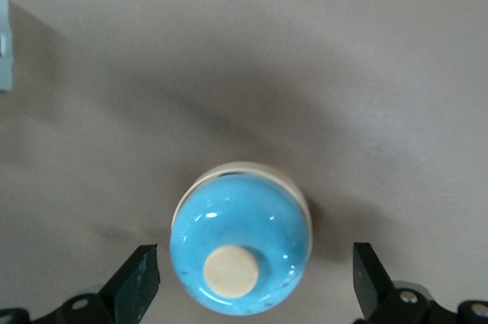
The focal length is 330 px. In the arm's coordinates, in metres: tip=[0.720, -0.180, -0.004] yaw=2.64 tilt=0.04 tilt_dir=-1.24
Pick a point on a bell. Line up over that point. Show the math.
Bell: at (240, 239)
Where the gripper would land: (255, 249)
Offset right in the image ≈ -0.003 m
Offset up in the image ≈ 0.021 m
Image right, in the arm's axes = (cos(yaw), sin(yaw)) = (cos(2.64), sin(2.64)) = (-0.877, 0.481)
Image up, in the arm's axes = (-sin(yaw), cos(yaw)) = (-0.481, -0.877)
Move = offset right × image right + offset up × image up = -0.003 × (-0.877, 0.481) + 0.021 × (-0.481, -0.877) = (-0.007, -0.020) m
Goal = tip + move = (0.720, -0.180) + (-0.007, -0.020) = (0.713, -0.200) m
Length of the move = √((-0.007)² + (-0.020)²) = 0.021 m
Already lined up (within 0.02 m)? 0.021 ≥ 0.02, so no
